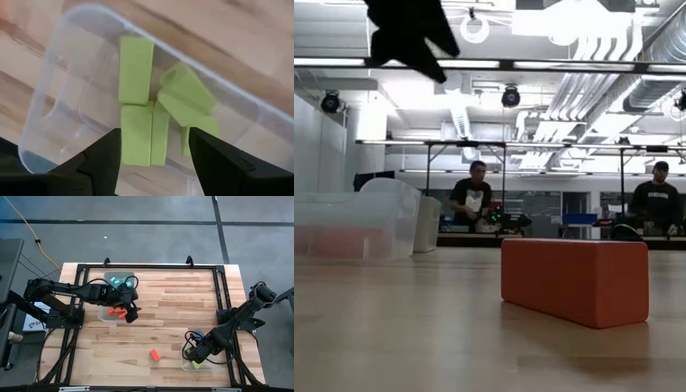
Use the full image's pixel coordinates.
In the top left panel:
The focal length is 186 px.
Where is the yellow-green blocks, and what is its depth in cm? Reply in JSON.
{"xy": [136, 68], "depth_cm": 16.9}
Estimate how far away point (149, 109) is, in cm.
17.1
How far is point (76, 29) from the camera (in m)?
0.181
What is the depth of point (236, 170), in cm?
6.3
